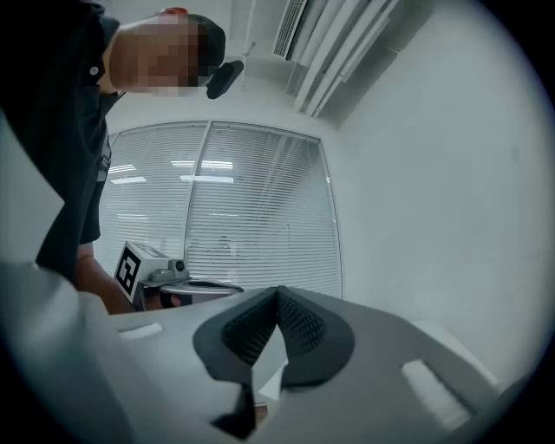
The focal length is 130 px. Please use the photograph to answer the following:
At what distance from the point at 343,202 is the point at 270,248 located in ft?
2.445

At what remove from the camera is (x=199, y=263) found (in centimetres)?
70.6

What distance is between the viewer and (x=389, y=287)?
0.714m

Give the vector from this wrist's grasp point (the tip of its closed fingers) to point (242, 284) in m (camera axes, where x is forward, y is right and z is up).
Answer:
(0.633, -0.212, -0.340)

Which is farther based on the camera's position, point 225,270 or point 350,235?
point 350,235

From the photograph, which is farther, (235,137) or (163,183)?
(235,137)

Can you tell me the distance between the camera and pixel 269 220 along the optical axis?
2.922 ft

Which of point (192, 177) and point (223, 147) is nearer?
point (192, 177)

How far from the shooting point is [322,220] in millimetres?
1003

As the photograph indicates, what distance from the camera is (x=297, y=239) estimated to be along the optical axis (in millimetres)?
910

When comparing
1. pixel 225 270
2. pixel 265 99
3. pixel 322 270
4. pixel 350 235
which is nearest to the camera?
pixel 225 270

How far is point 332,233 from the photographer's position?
99.8 cm

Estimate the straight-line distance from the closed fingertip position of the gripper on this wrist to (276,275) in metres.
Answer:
0.764

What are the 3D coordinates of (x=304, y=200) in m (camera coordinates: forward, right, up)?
(1.007, 0.208, 0.155)

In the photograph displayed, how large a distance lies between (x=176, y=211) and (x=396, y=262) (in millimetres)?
1528

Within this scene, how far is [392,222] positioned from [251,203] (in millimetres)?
1027

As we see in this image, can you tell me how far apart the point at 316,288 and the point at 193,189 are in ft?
3.625

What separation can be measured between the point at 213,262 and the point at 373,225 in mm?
1204

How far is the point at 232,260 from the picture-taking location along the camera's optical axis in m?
0.766

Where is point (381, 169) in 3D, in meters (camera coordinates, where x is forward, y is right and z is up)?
(0.859, 0.828, 0.412)

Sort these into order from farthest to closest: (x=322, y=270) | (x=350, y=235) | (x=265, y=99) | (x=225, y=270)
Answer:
(x=265, y=99) > (x=350, y=235) > (x=322, y=270) > (x=225, y=270)

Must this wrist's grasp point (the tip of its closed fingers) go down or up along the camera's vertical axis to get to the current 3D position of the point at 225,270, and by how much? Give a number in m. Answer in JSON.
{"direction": "down", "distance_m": 0.249}

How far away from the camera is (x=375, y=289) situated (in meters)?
0.822

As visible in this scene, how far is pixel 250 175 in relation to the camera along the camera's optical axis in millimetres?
943

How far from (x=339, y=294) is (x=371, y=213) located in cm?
70.2

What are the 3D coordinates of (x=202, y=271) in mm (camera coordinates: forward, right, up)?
(698, -456, -309)

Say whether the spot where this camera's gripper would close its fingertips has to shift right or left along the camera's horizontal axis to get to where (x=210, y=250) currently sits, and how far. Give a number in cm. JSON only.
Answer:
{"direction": "left", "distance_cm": 41.1}
